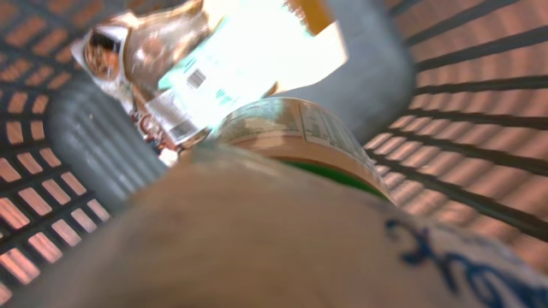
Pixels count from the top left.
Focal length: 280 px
**Question:** From where this photo was taken, how far away is the point at (305, 70)?
**Answer:** 11.0 inches

**Question:** What's the depth to the point at (62, 145)?
**Answer:** 10.9 inches

**Question:** Estimate depth: the point at (80, 77).
**Answer:** 10.4 inches

**Question:** Where along the depth axis is the point at (224, 71), counting from the camera?
**Answer:** 9.4 inches

**Question:** Depth reading at the point at (35, 29)?
**Answer:** 7.4 inches

**Question:** depth from camera for the point at (365, 60)
**Answer:** 12.1 inches

**Question:** Checking: how far is the point at (35, 29) from the point at (62, 145)?
**Answer:** 5.0 inches

